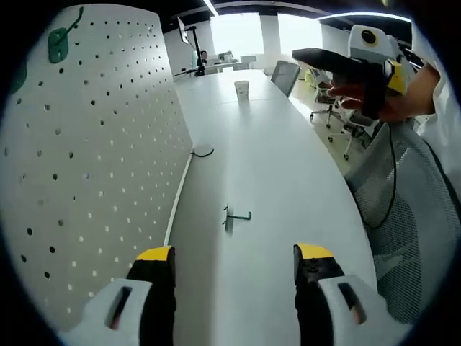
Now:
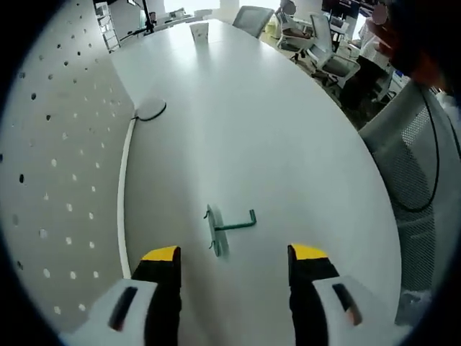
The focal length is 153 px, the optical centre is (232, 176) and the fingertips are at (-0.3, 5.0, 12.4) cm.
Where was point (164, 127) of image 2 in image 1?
[211, 163]
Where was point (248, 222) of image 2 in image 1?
[247, 217]
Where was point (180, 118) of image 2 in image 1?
[222, 156]
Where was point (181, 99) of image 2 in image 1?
[225, 142]
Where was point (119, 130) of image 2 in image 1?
[180, 157]
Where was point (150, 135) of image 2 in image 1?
[202, 166]
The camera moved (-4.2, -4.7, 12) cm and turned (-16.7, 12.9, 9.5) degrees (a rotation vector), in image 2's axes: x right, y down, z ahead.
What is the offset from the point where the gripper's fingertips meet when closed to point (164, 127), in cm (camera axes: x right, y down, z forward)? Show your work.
Match in image 1: (211, 163)
Lens distortion: too large to triangulate
Depth by eye ~ 18.8 cm
Right of the camera ~ -9.4 cm
Down from the camera ~ -6.8 cm
From the fingertips = (right, down, depth) - fingertips = (-9.4, -6.8, 18.8) - (-0.3, 5.0, 12.4) = (-9.1, -11.8, 6.4) cm
If I closed now, would that point be between the fingertips? no
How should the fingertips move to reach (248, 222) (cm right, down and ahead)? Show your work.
Match in image 1: (247, 217)
Lens distortion: small
With the camera's turn undone = (247, 217) rotated by (16.7, -12.9, -9.5) degrees = (215, 171)
Disparity in y = 171 - 222 = -51 px
Pixels from centre = 171 - 176 = -5 px
Depth = (focal length * move down - pixels from centre * move ahead) / disparity = (153 * (-4.7) - (-5) * 12) / (-51) = (-719.1 - (-60)) / (-51) = -659.1 / (-51) = 12.9 cm
Right of the camera = (x - centre x) * depth / focal length = (248 - 232) * 12.9 / 153 = 1.3 cm
Down from the camera = (y - centre y) * depth / focal length = (222 - 176) * 12.9 / 153 = 3.9 cm
From the fingertips = (right, down, depth) - fingertips = (1.3, 3.9, 12.9) - (-0.3, 5.0, 12.4) = (1.6, -1.1, 0.5) cm
If I closed now, would that point be between the fingertips? maybe
